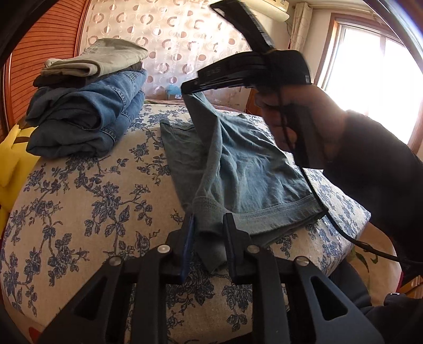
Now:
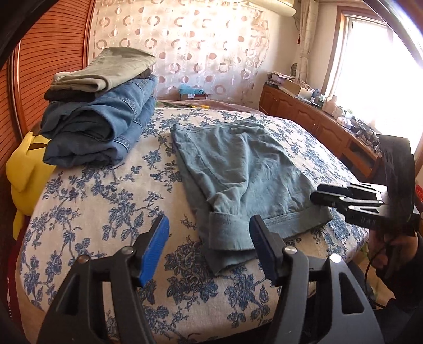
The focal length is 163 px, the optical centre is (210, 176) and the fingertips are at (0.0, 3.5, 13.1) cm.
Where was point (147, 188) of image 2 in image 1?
[133, 181]
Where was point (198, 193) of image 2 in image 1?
[189, 187]
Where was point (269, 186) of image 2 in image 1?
[262, 180]
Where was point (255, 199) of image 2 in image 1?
[248, 191]
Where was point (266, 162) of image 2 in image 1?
[258, 157]
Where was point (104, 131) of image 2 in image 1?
[91, 119]
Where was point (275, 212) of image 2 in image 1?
[269, 203]
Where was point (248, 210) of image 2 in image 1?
[242, 202]
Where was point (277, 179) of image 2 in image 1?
[270, 173]
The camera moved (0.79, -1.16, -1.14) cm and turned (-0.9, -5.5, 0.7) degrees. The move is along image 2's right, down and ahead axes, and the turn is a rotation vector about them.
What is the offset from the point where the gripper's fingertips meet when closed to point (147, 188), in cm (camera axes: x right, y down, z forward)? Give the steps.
Same point in image 1: (133, 181)
Lens distortion: small
Without the rotation = (133, 181) rotated by (0.9, 5.5, -0.7) degrees = (151, 179)
Shift in y = 179 - 188 = -9 px, too small to triangulate
Depth ≈ 19.5 cm
Right of the camera ≈ -8.0 cm
Down from the camera ≈ 1.6 cm
Offset = (right, down, depth) - fingertips = (-8.0, 1.6, 19.5) - (0.0, 3.5, 13.1) = (-8.0, -1.9, 6.4) cm
Between the fingers? no
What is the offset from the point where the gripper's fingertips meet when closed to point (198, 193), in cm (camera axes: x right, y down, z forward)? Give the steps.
Same point in image 1: (189, 187)
Lens distortion: small
Without the rotation = (189, 187) rotated by (0.9, 5.5, -0.7) degrees = (205, 185)
Shift in y = 185 - 193 = -8 px, too small to triangulate
Depth ≈ 19.5 cm
Right of the camera = (x - centre x) × depth / focal length = (198 - 210) × 19.5 / 163 = -1.4 cm
Down from the camera = (y - centre y) × depth / focal length = (193 - 176) × 19.5 / 163 = 2.0 cm
Offset = (right, down, depth) - fingertips = (-1.4, 2.0, 19.5) - (0.0, 3.5, 13.1) = (-1.4, -1.5, 6.4) cm
Between the fingers? no
